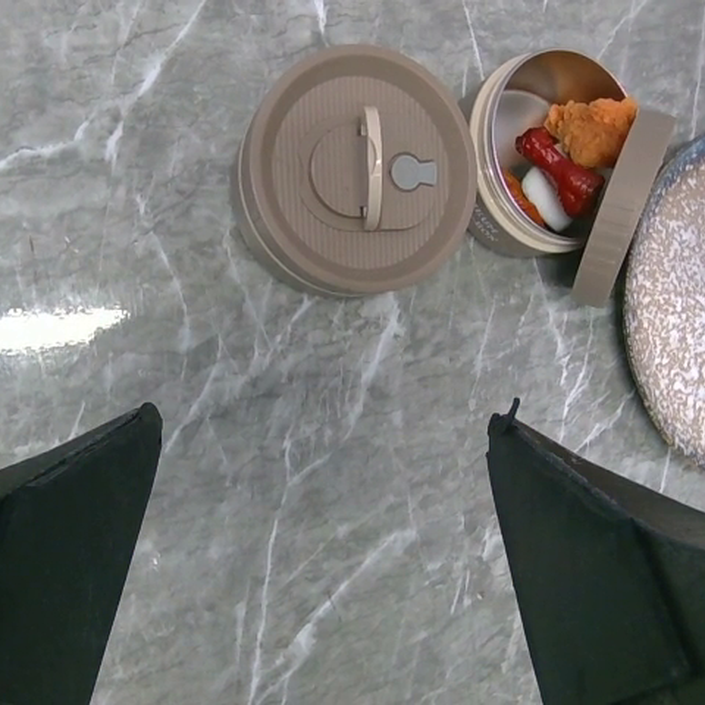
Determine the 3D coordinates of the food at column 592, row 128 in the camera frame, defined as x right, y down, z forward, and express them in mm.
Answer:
(144, -133, 332)
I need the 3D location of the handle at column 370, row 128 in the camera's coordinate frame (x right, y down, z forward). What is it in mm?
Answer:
(11, -96, 242)
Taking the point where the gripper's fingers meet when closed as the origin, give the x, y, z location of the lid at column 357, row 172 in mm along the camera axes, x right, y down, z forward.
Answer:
(12, -104, 120)
